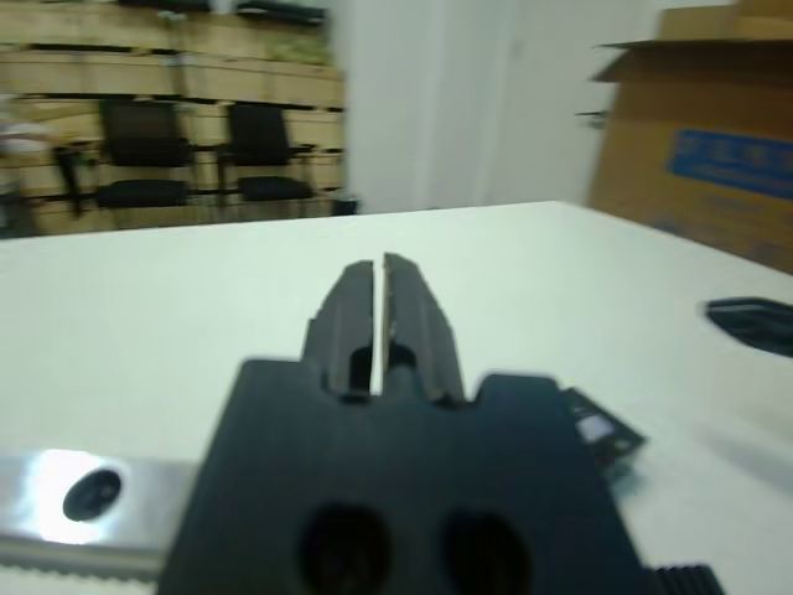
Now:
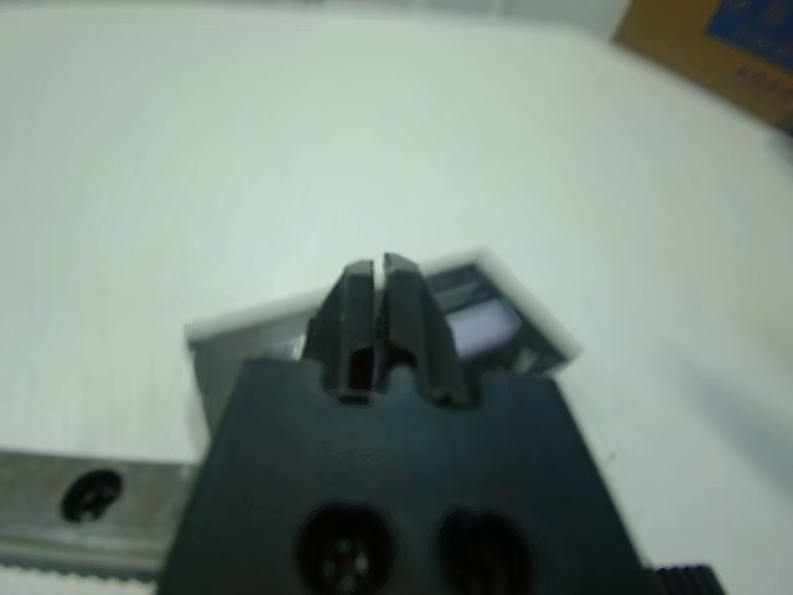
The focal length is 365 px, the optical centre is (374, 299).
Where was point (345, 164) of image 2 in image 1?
[458, 339]
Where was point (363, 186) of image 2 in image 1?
[476, 351]
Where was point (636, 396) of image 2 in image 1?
[689, 458]
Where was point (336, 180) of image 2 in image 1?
[459, 350]
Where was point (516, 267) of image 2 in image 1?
[589, 390]
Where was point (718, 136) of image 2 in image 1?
[695, 273]
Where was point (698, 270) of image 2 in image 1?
[706, 377]
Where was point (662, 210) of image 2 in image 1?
[669, 339]
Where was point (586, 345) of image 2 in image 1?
[651, 434]
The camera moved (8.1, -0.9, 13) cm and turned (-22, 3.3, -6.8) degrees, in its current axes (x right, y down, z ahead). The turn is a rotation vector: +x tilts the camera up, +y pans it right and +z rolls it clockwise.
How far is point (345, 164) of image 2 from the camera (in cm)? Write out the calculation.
Match in image 1: (458, 339)
Lens distortion: small
Without the rotation = (458, 339) rotated by (22, -3.3, 6.8) degrees = (441, 206)
Parallax in x = 441 - 345 = 96 px
Pixels from centre = 441 - 374 = 67 px
Depth = (focal length · move right - pixels from centre · move ahead) / parallax = (365 · 8.1 - 67 · 13) / 96 = (2956.5 - 871) / 96 = 2085.5 / 96 = 21.7 cm
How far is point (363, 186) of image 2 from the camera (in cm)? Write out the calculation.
Match in image 1: (476, 351)
Lens distortion: small
Without the rotation = (476, 351) rotated by (22, -3.3, 6.8) degrees = (456, 220)
Parallax in x = 456 - 363 = 93 px
Pixels from centre = 456 - 374 = 82 px
Depth = (focal length · move right - pixels from centre · move ahead) / parallax = (365 · 8.1 - 82 · 13) / 93 = (2956.5 - 1066) / 93 = 1890.5 / 93 = 20.3 cm
